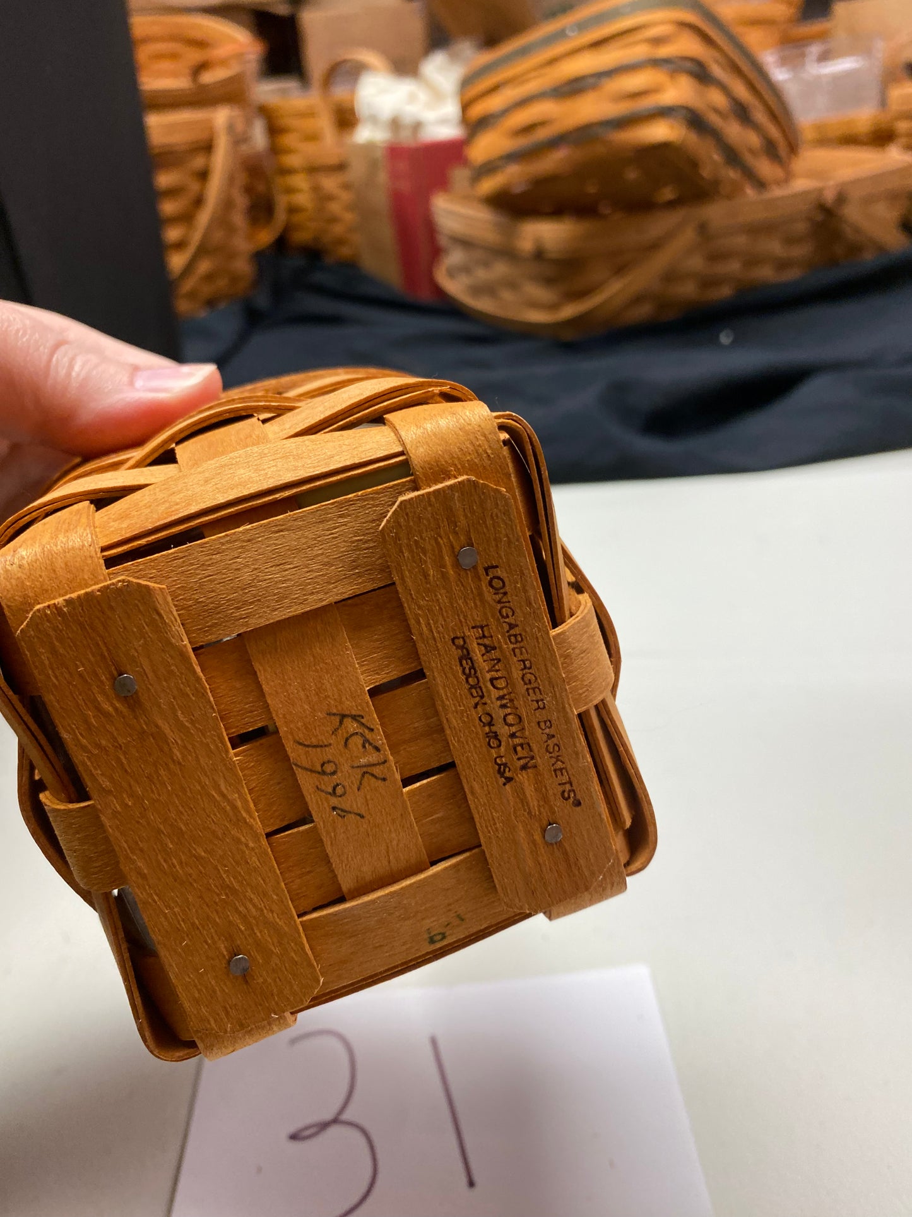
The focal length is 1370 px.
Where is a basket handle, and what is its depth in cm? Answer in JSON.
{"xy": [599, 295], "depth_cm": 120.5}
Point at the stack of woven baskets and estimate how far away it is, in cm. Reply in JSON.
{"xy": [206, 153], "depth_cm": 138.0}
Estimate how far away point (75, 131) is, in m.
0.973
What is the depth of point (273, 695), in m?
0.570
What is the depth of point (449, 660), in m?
0.574
